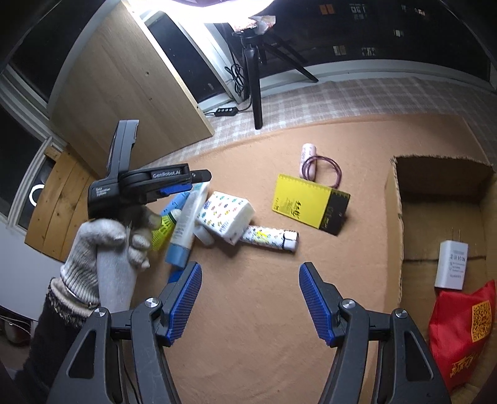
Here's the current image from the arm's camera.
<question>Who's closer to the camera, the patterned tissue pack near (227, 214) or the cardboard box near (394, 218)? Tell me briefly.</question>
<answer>The cardboard box, it seems.</answer>
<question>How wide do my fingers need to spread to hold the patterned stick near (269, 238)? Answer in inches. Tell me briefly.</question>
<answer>Roughly 0.9 inches.</answer>
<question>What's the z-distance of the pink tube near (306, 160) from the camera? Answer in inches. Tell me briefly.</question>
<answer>9.2 inches.</answer>
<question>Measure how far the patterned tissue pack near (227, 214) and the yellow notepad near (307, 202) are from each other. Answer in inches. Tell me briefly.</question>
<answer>The distance is about 3.9 inches.</answer>
